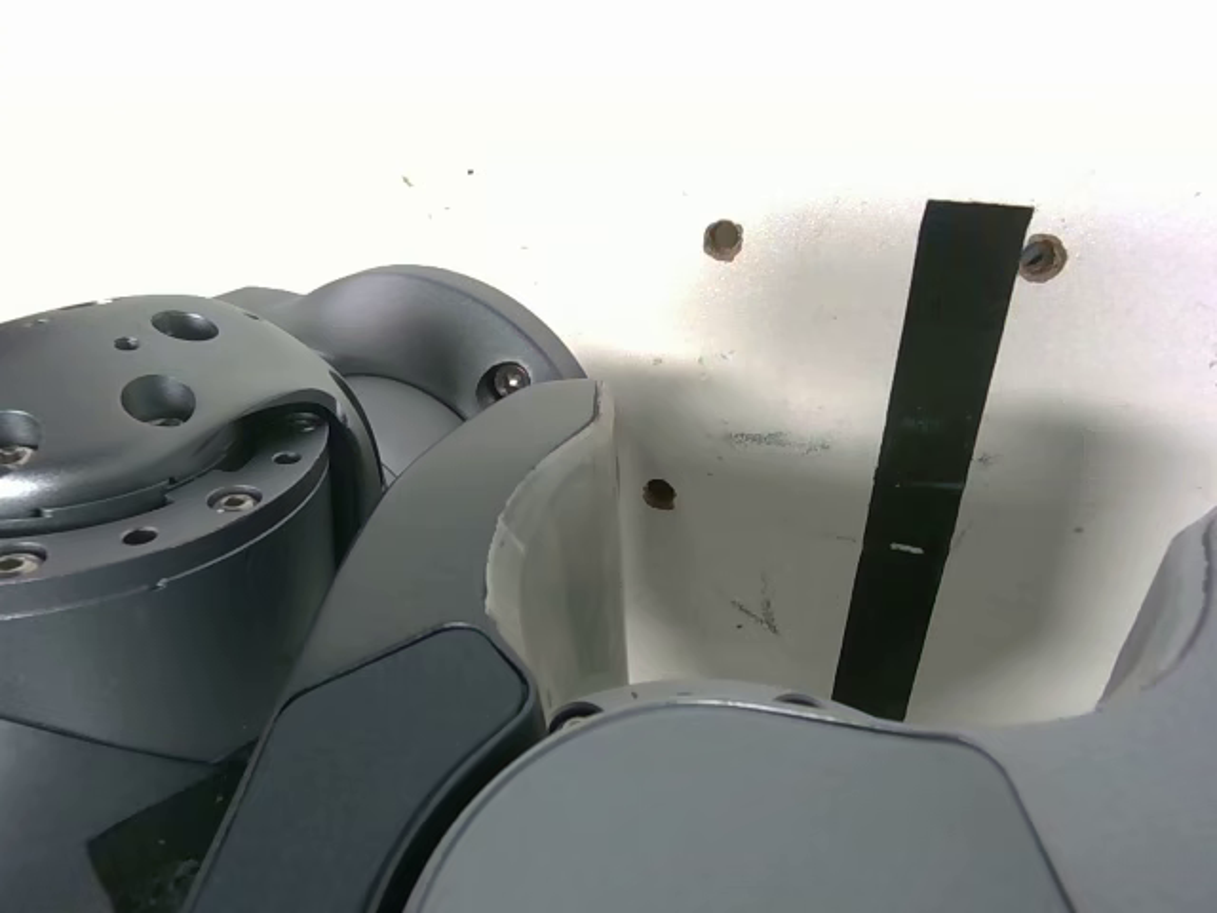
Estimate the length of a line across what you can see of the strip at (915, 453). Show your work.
True span ≈ 2.0 cm
Opposite edges: (881, 446), (968, 465)
Apparent span = √((968 - 881)² + (465 - 446)²) = 89 px
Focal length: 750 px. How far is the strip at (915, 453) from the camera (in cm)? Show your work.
Distance from the camera = focal length · true span / apparent span = 750 · 2.0 / 89 = 16.9 cm
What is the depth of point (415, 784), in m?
0.06
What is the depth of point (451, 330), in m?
0.18
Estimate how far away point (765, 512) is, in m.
0.19
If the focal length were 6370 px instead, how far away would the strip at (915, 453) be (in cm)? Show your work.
Distance from the camera = focal length · true span / apparent span = 6370 · 2.0 / 89 = 143.1 cm
